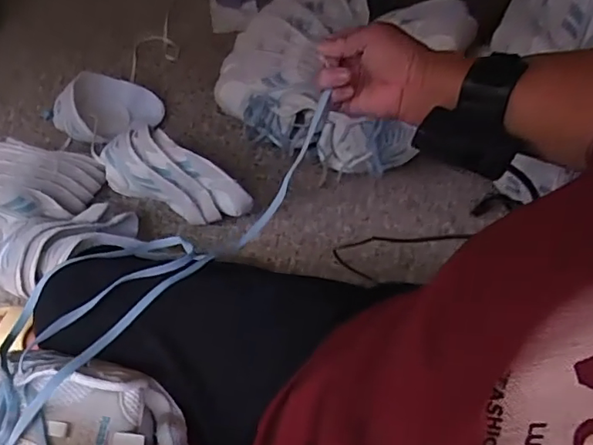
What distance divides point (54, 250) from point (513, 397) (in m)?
0.686

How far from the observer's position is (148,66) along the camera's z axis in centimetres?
116.8

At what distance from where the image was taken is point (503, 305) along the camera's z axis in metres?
0.280

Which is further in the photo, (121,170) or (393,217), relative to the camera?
(393,217)

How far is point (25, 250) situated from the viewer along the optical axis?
0.752 meters

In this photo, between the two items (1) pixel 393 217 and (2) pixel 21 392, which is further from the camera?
(1) pixel 393 217

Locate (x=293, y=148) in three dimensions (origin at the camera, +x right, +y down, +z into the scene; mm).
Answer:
(-20, -137, 1073)

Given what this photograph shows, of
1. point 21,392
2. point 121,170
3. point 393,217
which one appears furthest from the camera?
point 393,217

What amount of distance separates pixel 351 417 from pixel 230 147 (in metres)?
0.860

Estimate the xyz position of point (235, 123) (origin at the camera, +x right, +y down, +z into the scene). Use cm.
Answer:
(-13.7, -20.0, 113.0)

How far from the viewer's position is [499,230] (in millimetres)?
309

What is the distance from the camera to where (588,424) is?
216 millimetres

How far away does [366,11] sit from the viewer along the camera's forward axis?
45.42 inches

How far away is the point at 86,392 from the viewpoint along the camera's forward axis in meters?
0.354

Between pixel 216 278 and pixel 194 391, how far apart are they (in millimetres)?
98

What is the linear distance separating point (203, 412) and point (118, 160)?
23.62 inches

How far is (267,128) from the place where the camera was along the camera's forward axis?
1.072m

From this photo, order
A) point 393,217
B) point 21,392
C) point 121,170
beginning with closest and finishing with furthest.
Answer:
1. point 21,392
2. point 121,170
3. point 393,217

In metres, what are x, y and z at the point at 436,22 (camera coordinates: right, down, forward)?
(0.226, -0.347, 1.092)

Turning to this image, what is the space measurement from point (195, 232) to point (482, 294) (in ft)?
2.420

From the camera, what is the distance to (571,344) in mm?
234

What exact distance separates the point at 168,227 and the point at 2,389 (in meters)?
0.653
